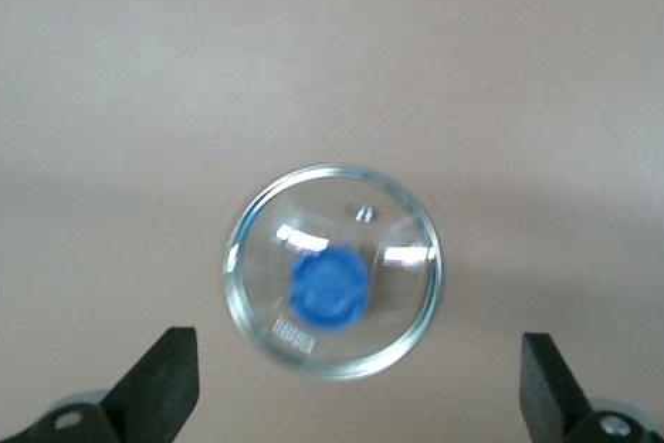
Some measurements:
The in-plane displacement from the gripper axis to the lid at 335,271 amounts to 3 centimetres left and 4 centimetres down.
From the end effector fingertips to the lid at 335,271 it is 23 centimetres.
